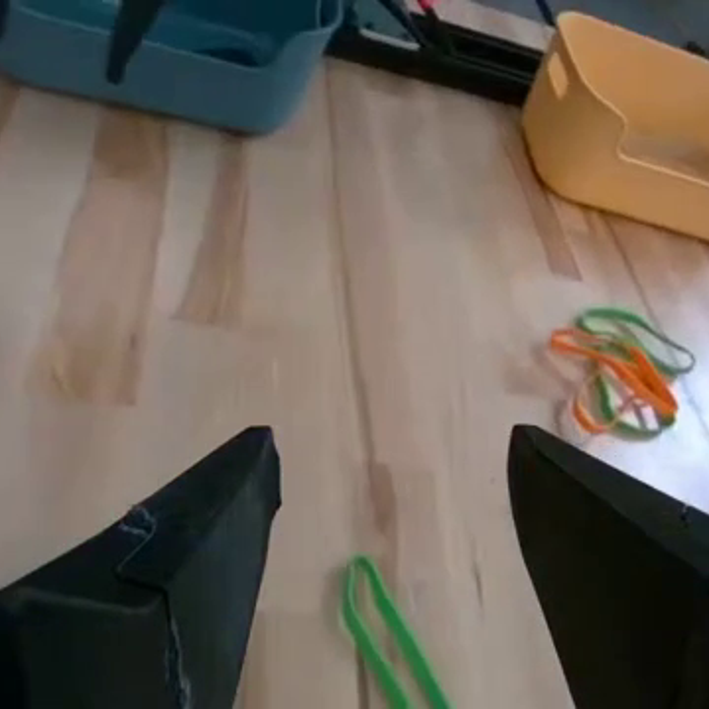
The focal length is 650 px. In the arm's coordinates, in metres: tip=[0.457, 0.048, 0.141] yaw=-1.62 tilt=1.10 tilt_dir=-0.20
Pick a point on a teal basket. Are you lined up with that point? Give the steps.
Teal basket: at (217, 69)
Where the gripper would land if lowered straight down: (255, 680)
Gap right in the image ≈ -0.059 m
Gap up in the image ≈ 0.288 m
Image right, in the arm's axes = (cos(yaw), sin(yaw)) = (cos(-1.62), sin(-1.62)) = (-0.049, -0.999)
Image up, in the arm's axes = (-sin(yaw), cos(yaw)) = (0.999, -0.049)
Move = gap right · image right + gap up · image up = -0.059 · (-0.049, -0.999) + 0.288 · (0.999, -0.049) = (0.291, 0.045) m
Target = tip + move = (0.457, 0.048) + (0.291, 0.045) = (0.748, 0.093) m
Distance to move = √(0.291² + 0.045²) = 0.294 m
Lined up (within 0.02 m)? 0.294 ≥ 0.02, so no
